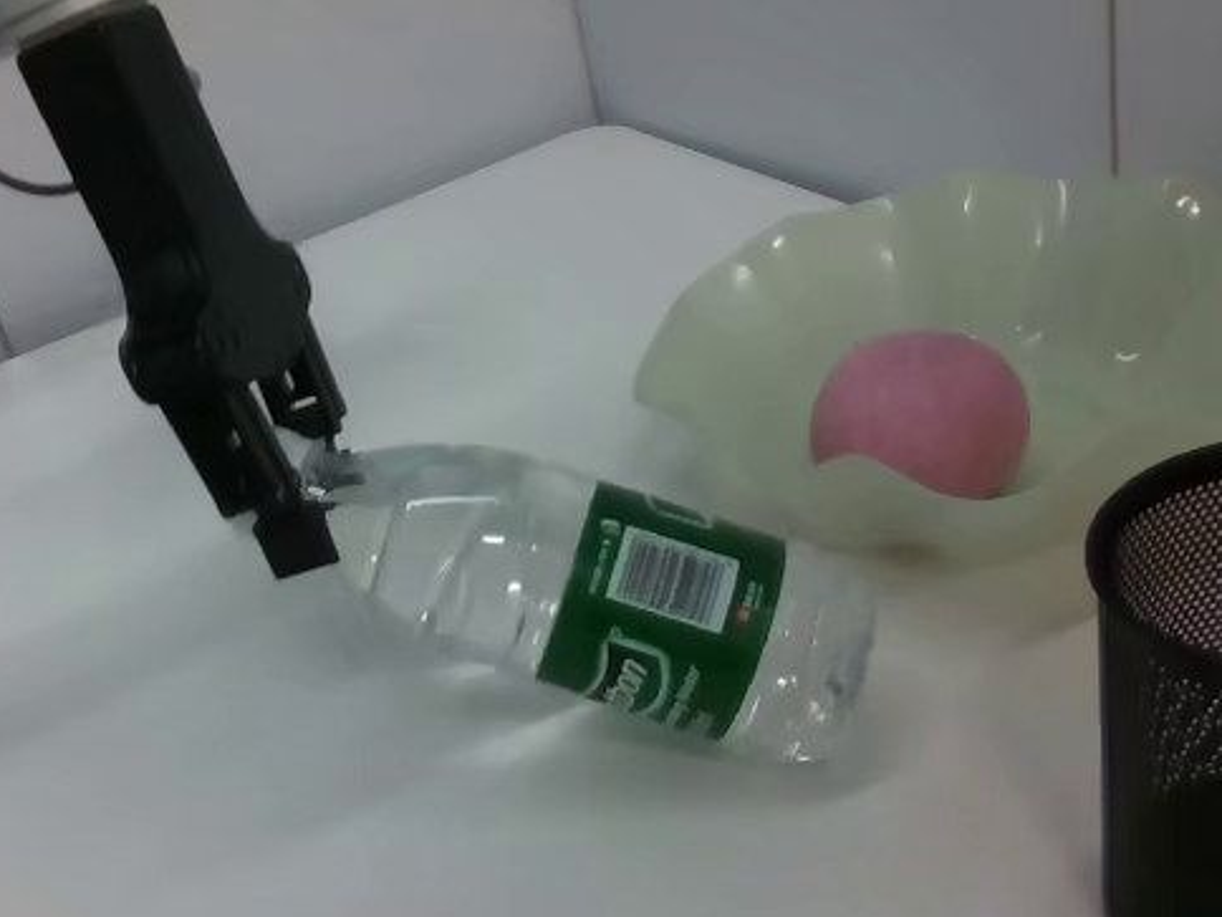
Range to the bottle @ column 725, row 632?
Maybe 40.6 centimeters.
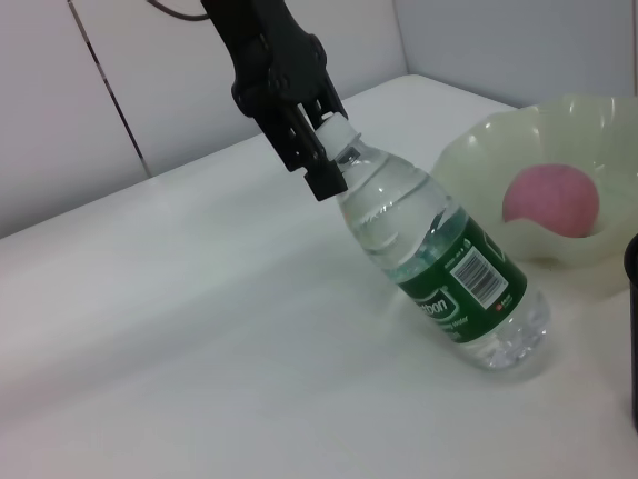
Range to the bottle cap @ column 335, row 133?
Maybe 37.2 centimeters.
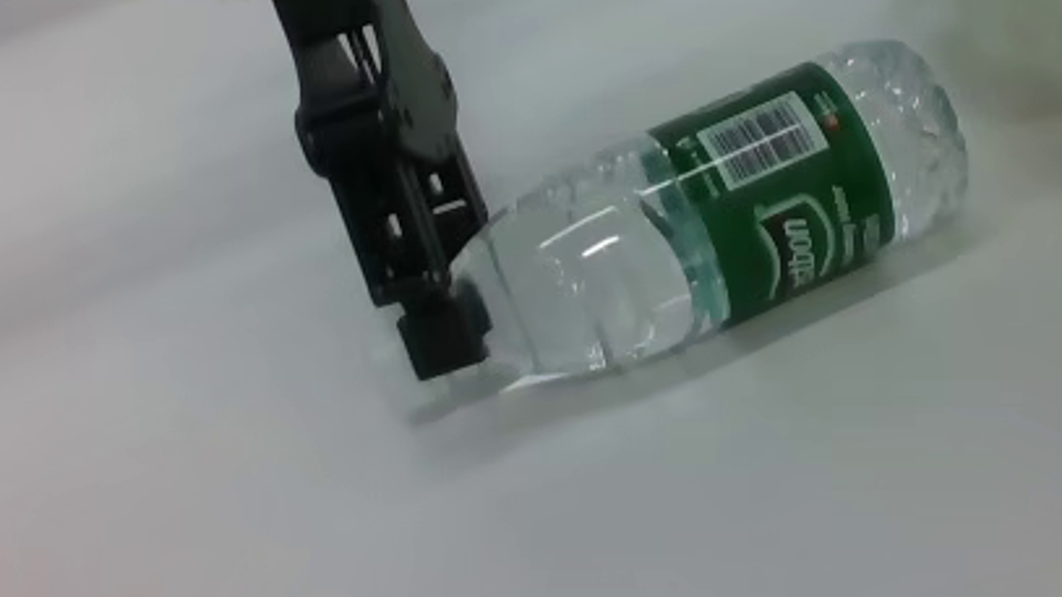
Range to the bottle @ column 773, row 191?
Maybe 43.5 centimeters.
